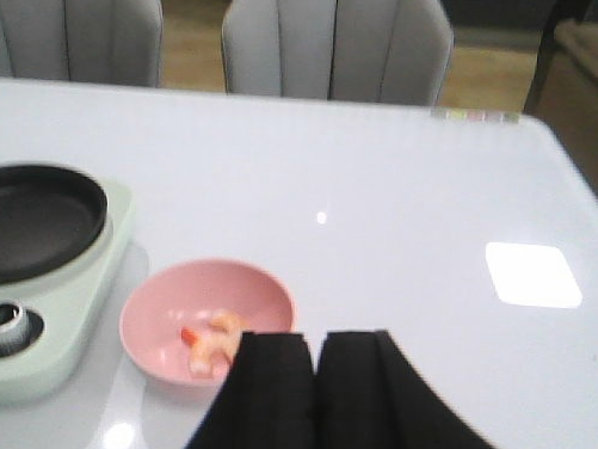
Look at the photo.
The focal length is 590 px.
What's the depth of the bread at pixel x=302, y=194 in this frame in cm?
not in frame

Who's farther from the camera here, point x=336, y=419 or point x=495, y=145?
point x=495, y=145

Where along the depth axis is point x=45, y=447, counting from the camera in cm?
roughly 43.0 cm

